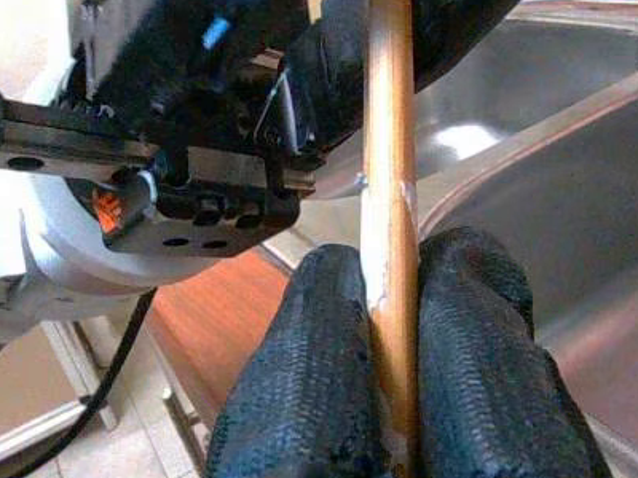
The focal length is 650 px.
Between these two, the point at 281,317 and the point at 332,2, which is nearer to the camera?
the point at 281,317

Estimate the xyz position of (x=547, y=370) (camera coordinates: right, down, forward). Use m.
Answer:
(0.024, 0.014, 0.068)

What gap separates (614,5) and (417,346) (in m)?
0.638

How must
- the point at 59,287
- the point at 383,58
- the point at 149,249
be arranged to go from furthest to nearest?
the point at 59,287 → the point at 149,249 → the point at 383,58

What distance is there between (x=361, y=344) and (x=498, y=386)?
0.016 metres

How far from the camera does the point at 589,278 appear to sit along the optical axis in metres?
0.454

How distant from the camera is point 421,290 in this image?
0.281 feet

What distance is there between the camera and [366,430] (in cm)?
6.3

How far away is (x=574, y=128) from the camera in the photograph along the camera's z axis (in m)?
0.420

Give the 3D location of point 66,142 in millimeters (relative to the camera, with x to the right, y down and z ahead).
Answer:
(-48, -18, 123)

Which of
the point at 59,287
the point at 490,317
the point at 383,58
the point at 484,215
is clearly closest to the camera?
the point at 490,317

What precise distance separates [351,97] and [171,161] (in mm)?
40

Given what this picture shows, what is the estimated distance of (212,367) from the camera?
1.199 feet

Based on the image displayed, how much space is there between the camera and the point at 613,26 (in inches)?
22.08

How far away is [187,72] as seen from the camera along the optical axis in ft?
0.365

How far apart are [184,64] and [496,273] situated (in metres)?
0.062

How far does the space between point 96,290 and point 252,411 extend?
0.133 metres

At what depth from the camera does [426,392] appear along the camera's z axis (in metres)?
0.070

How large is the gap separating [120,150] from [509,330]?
0.089 m

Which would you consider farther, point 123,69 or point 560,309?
point 560,309

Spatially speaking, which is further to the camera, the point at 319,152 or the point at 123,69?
the point at 319,152

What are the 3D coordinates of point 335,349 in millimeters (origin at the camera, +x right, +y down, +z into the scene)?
(2, 12, 69)

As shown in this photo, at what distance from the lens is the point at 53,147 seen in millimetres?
122
